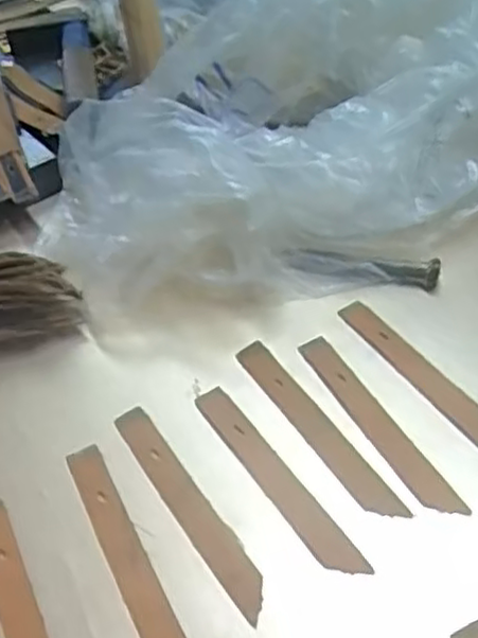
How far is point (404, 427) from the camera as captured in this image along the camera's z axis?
36.1 centimetres

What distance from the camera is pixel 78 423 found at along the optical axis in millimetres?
382

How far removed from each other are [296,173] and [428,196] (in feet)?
0.268

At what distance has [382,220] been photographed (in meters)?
0.428

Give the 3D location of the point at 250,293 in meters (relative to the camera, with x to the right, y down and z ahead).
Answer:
(0.007, -0.015, 0.428)

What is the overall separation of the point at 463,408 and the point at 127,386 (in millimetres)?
179

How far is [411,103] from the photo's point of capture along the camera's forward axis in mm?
414

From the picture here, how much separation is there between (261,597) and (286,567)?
0.017 meters

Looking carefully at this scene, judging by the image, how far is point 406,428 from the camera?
361mm

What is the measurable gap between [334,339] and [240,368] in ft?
0.183

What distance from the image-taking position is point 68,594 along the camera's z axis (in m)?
0.321

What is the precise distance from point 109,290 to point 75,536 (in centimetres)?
15.5

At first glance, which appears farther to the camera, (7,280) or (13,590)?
(7,280)

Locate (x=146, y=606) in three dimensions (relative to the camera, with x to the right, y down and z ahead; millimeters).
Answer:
(-40, 125, 310)

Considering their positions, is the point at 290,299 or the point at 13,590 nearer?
the point at 13,590

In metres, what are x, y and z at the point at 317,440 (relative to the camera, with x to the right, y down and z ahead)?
(0.040, 0.062, 0.364)

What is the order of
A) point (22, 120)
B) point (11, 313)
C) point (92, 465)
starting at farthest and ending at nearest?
point (22, 120)
point (11, 313)
point (92, 465)

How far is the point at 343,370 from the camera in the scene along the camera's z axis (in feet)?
1.268

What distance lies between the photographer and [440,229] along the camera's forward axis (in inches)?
17.46

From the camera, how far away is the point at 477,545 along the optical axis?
315mm

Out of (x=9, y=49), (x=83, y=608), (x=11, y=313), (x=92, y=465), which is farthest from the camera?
(x=9, y=49)

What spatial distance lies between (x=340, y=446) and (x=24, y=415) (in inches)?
6.70

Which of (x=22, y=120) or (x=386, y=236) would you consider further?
(x=22, y=120)
